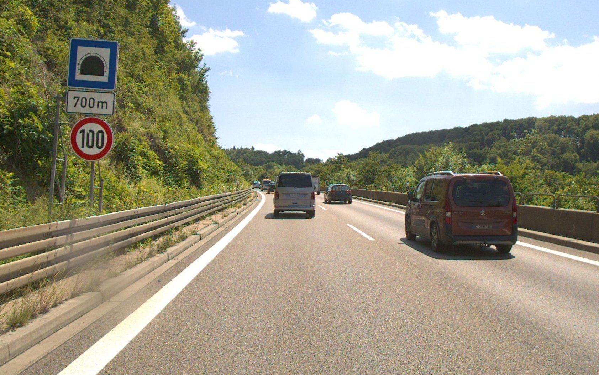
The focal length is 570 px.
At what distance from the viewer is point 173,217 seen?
592 inches

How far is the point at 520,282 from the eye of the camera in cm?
925

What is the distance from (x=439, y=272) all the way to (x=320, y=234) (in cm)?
715

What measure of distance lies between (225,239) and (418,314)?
924 cm

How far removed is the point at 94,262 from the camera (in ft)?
29.7

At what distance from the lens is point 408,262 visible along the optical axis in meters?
11.5

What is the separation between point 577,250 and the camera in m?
13.7

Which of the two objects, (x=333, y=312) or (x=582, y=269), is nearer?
(x=333, y=312)

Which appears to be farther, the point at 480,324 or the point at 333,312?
the point at 333,312

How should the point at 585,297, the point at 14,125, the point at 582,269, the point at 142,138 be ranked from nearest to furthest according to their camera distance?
the point at 585,297 < the point at 582,269 < the point at 14,125 < the point at 142,138

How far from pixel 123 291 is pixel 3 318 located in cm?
321

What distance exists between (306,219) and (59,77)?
36.4ft

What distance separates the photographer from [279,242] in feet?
48.2

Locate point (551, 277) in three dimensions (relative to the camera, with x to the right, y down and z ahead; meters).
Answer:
(4.33, 1.46, 9.82)

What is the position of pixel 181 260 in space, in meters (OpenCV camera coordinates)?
(-2.30, 1.36, 11.28)

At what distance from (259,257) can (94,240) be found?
11.9 ft

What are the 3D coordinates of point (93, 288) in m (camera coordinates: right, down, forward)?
(-2.62, 1.23, 7.39)

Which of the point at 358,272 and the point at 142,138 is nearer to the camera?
the point at 358,272

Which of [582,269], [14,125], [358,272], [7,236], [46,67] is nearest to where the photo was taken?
[7,236]

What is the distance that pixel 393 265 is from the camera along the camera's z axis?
10865 millimetres

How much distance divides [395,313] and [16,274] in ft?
14.4

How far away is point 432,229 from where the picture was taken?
13490 mm

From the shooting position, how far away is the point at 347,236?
1655 centimetres
